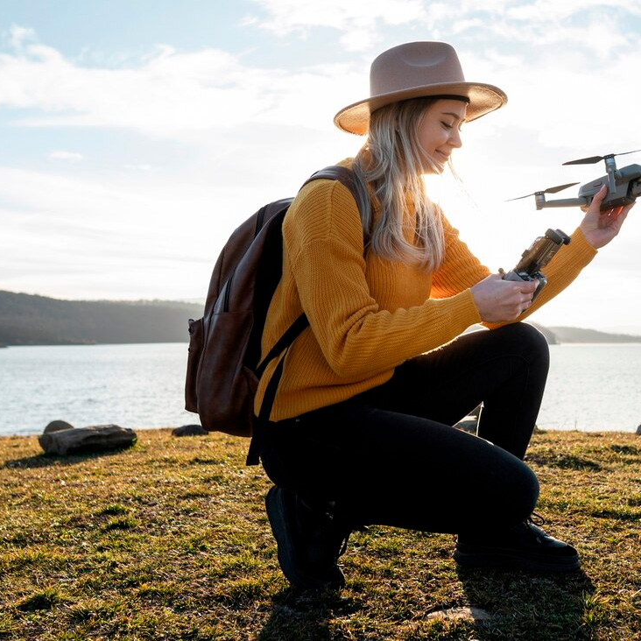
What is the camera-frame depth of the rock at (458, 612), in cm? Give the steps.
Edge pixels: (426, 614), (490, 614)
Actual span parallel to the image plane ~ 23.6 cm
Span in pixels = 490 - 426 = 64 px
Focal length ~ 730 px
Depth = focal length * actual span / span in pixels = 730 * 23.6 / 64 = 269.2 cm
